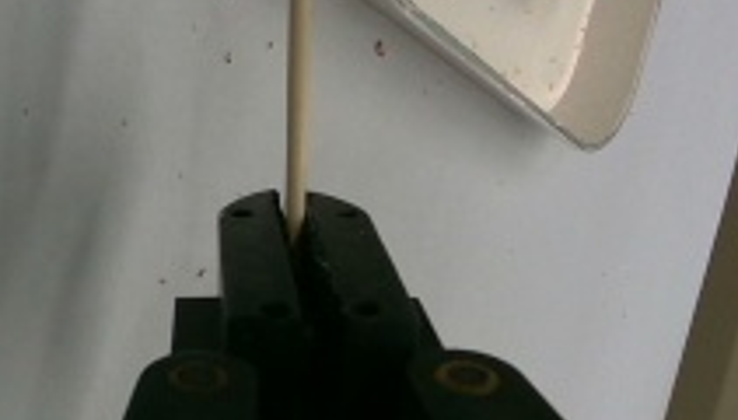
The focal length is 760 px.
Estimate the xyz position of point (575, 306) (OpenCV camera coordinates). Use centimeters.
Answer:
(7.3, 3.5, 29.6)

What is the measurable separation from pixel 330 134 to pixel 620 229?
188 mm

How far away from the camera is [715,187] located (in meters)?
0.42

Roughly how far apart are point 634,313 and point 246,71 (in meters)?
0.26

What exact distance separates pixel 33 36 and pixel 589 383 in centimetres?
27.6

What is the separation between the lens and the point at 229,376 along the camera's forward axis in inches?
2.66

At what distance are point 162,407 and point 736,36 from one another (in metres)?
0.39

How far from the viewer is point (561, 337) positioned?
0.29 meters

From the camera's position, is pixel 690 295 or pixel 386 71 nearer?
pixel 386 71

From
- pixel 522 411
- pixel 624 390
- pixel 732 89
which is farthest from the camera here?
pixel 732 89

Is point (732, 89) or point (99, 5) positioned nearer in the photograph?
point (99, 5)

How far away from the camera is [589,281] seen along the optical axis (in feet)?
0.99

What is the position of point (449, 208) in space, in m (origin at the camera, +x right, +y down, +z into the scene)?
(0.020, 0.000, 0.209)

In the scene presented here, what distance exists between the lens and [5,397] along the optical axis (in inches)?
4.30

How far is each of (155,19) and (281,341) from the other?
69mm

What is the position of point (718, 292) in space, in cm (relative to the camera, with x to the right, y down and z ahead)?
(52.8, 12.7, 129.5)

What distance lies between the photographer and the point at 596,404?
0.34 m

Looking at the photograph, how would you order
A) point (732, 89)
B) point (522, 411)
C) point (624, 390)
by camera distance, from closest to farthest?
point (522, 411) < point (624, 390) < point (732, 89)

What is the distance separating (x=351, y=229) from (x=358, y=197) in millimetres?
85

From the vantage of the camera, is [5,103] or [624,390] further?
[624,390]

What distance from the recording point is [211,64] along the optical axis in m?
0.13

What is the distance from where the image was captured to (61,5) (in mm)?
106

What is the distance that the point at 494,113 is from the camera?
220 millimetres
